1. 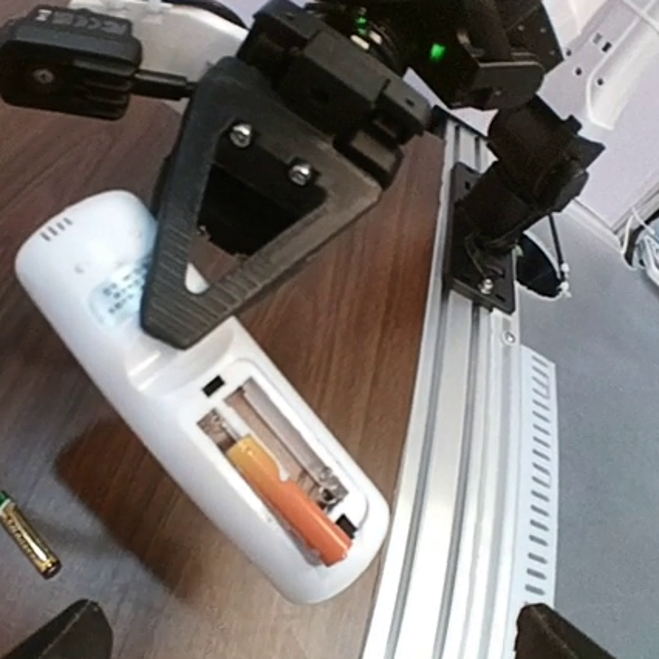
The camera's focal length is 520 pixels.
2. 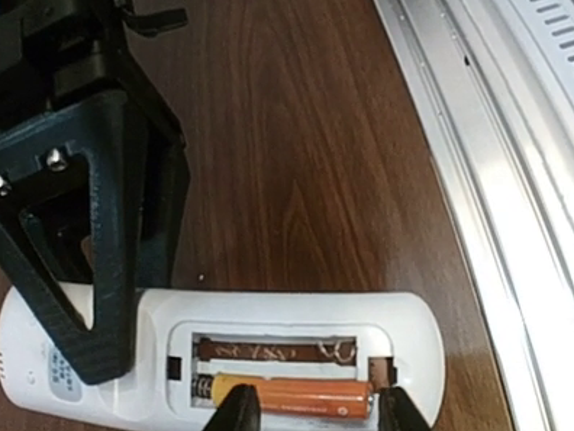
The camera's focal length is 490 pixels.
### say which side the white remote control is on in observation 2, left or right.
right

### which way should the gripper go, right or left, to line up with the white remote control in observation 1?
left

